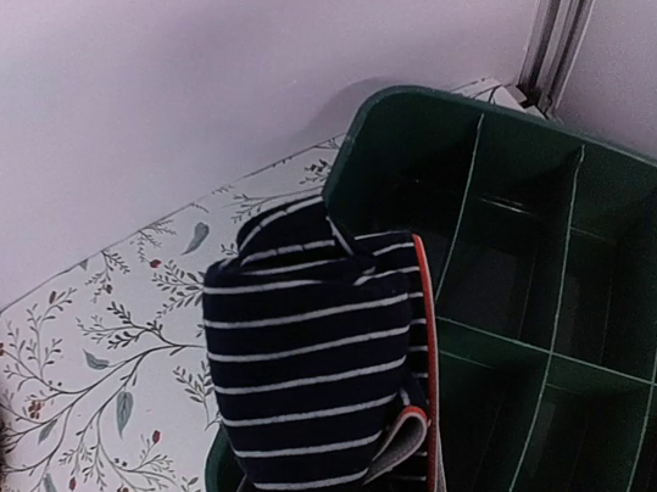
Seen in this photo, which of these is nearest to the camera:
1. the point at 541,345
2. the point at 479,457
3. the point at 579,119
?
the point at 541,345

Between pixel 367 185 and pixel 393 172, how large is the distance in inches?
1.60

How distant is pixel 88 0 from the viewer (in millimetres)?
155

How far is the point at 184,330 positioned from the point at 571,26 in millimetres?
382

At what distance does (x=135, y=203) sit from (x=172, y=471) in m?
0.19

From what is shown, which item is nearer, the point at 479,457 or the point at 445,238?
the point at 479,457

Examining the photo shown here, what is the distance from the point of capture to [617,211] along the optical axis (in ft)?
0.72

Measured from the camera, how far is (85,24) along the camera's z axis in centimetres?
16.5

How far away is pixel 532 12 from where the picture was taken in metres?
0.28

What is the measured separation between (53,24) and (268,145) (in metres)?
0.17

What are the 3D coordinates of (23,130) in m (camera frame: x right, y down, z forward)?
(-0.178, -0.070, 0.192)

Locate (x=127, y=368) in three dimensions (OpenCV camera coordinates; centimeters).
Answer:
(-13.9, 8.5, 25.6)

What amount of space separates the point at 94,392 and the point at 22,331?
10.1cm

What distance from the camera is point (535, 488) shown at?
0.19 metres

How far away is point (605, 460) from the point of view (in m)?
0.16

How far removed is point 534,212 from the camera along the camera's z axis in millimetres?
259

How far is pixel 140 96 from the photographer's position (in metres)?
0.22

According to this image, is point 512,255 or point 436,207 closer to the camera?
point 512,255

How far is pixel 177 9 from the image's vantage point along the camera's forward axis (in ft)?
0.60

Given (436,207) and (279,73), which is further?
(436,207)

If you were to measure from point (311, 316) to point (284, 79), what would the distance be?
0.731 feet

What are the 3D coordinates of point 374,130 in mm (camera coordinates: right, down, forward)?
(26, -65, 229)

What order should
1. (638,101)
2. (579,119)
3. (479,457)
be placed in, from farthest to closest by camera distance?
(579,119) > (638,101) > (479,457)
